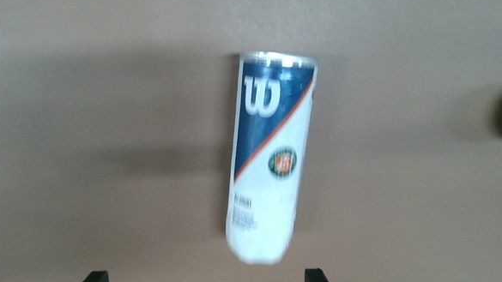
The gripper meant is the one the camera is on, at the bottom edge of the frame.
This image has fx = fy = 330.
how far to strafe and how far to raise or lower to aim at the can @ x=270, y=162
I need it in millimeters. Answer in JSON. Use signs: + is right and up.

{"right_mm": 51, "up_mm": 34}

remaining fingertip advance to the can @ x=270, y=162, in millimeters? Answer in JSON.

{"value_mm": 154}

